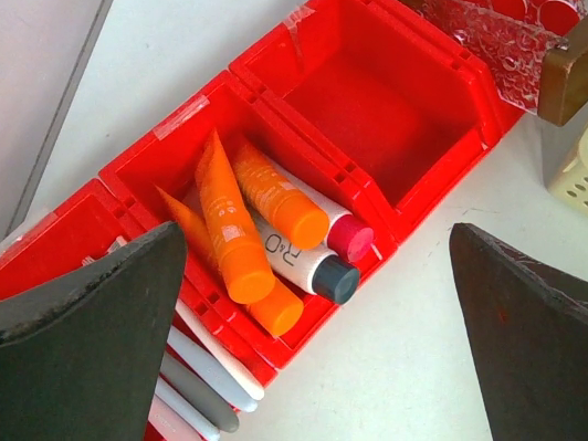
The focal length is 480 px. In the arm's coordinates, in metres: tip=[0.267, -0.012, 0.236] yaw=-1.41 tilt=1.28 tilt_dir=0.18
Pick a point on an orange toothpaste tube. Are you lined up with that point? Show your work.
Orange toothpaste tube: pixel (286, 208)
Spot straight below the gripper: (336, 314)
Gap right in the image: about -0.029 m
Gap up in the image: about 0.060 m
Image right, in the arm's axes = (cos(yaw), sin(yaw)) = (cos(-1.41), sin(-1.41)) = (0.160, -0.987)
Image up, in the arm's axes = (-sin(yaw), cos(yaw)) = (0.987, 0.160)
Move = gap right * image right + gap up * image up = -0.029 * (0.160, -0.987) + 0.060 * (0.987, 0.160) = (0.055, 0.038) m
Goal = tip + move = (0.267, -0.012) + (0.055, 0.038) = (0.322, 0.026) m
Distance to move = sqrt(0.055^2 + 0.038^2) = 0.067 m
Lined up (within 0.02 m)? 0.067 >= 0.02, so no
